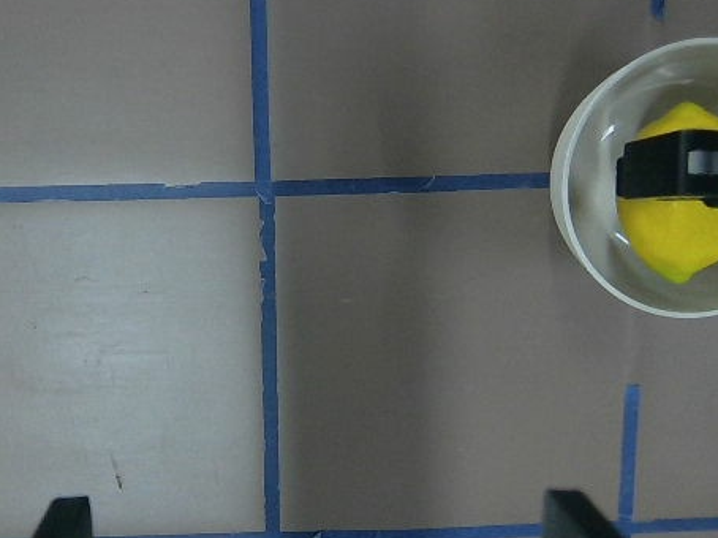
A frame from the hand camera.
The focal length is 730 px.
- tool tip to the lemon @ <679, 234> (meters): 0.341
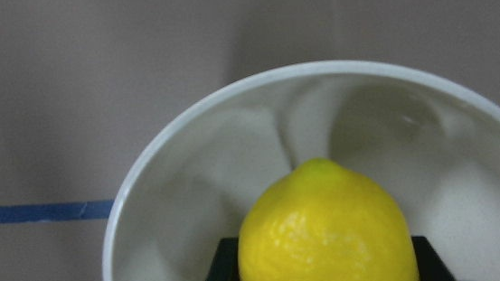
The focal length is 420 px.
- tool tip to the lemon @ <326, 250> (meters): 0.046
